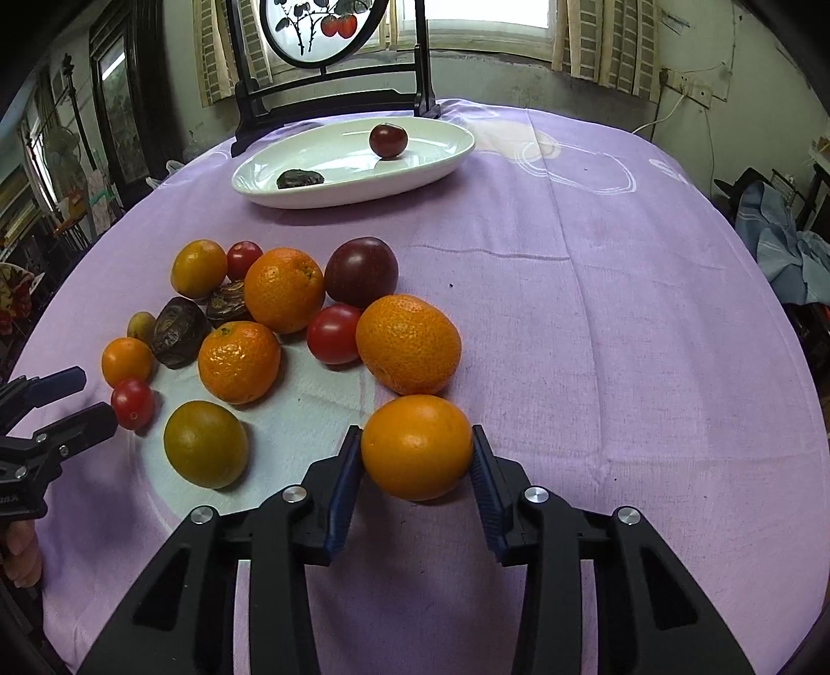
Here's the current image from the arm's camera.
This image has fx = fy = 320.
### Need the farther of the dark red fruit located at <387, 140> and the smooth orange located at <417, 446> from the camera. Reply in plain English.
I think the dark red fruit.

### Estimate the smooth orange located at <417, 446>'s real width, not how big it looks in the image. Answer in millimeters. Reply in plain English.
37mm wide.

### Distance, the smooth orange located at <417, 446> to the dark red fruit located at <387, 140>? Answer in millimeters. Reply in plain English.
Approximately 317mm.

